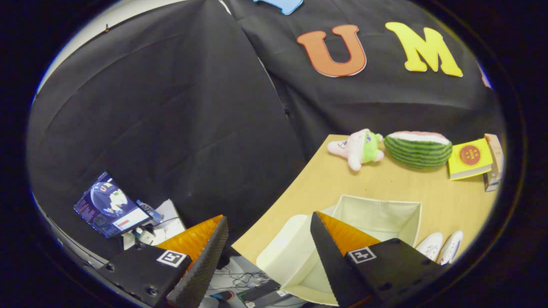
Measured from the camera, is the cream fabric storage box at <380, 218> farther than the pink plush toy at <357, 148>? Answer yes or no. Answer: No
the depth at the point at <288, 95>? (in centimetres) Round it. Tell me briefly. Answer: 99 centimeters from the camera.
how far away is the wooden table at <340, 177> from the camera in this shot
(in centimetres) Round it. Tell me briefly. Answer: 59 centimeters from the camera.
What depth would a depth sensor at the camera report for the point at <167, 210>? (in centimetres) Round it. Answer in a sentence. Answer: Its depth is about 75 centimeters.
